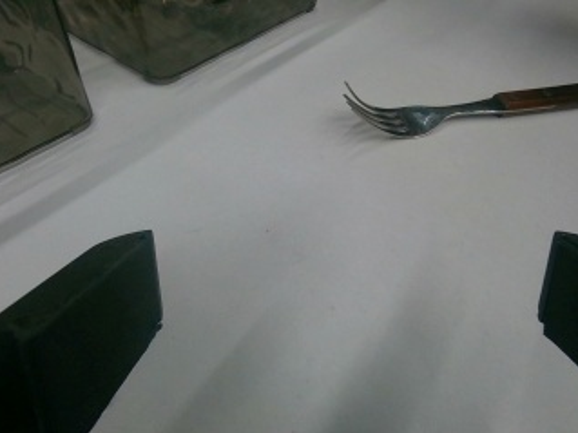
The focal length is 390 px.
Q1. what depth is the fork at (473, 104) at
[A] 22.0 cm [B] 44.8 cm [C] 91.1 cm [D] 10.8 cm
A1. A

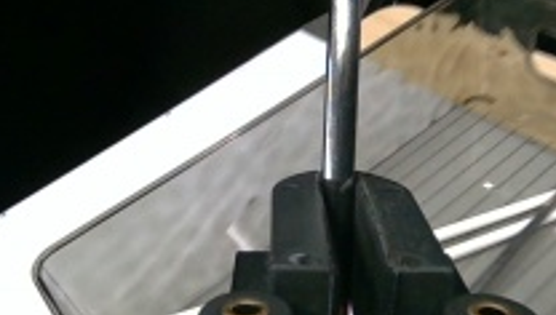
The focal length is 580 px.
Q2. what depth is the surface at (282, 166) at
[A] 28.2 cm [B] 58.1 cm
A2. A

